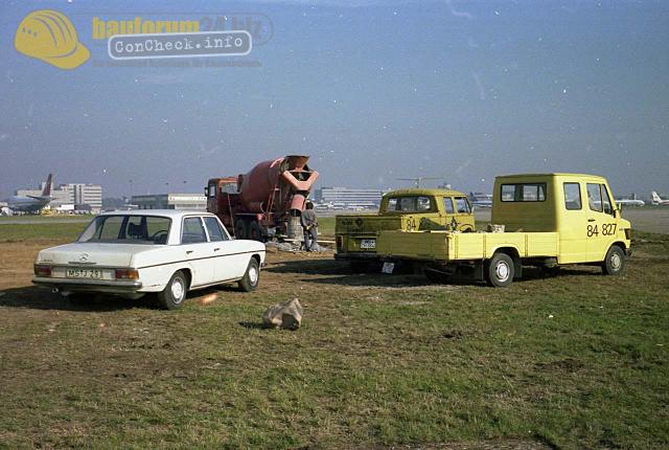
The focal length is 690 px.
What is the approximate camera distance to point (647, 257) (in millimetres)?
19391

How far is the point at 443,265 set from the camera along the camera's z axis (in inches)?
506

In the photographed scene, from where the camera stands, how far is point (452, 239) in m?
12.2

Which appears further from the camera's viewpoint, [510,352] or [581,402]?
[510,352]

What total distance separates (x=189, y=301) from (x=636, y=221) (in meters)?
42.5

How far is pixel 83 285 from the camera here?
966 cm

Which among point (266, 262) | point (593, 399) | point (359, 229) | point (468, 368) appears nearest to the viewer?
point (593, 399)

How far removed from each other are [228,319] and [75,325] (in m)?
1.97

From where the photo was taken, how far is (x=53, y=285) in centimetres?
991

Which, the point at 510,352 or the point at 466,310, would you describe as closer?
the point at 510,352

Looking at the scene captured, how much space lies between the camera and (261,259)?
13062 mm

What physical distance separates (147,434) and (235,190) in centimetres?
2457

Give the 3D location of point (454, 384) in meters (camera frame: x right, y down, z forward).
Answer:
(1.06, 1.41, 6.08)

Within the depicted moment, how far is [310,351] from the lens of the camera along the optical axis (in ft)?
24.6

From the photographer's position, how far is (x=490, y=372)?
6.54 metres

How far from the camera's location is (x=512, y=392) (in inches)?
231

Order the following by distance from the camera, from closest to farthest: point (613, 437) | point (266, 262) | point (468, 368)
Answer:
point (613, 437), point (468, 368), point (266, 262)

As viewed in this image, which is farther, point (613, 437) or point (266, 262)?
point (266, 262)

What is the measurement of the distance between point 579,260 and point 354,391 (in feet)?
31.6

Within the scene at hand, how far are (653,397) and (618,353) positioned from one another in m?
1.64

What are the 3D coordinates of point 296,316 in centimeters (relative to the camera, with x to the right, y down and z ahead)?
(-48, 115, 868)

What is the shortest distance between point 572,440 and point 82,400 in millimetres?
3820

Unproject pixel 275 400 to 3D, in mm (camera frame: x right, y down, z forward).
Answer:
(-484, 1434, 5637)
